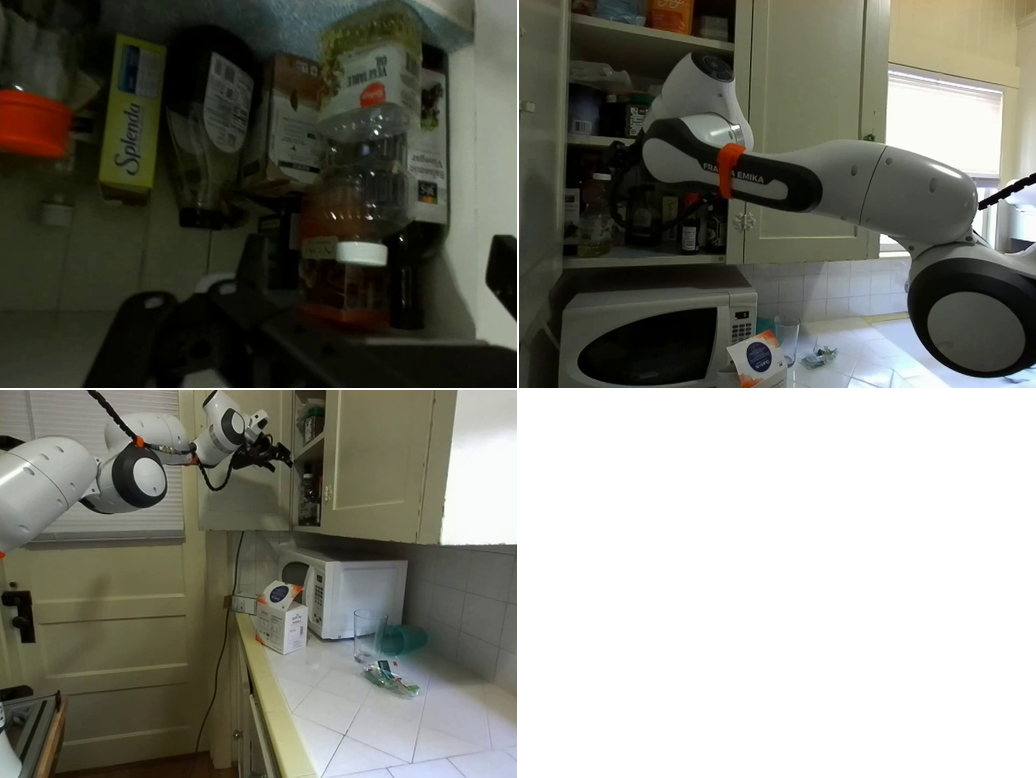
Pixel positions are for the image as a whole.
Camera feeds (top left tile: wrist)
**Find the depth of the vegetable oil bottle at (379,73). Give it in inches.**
12 inches

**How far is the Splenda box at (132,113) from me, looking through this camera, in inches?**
16 inches

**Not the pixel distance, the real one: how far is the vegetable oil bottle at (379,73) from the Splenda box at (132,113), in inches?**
9 inches

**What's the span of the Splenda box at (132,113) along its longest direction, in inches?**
6 inches

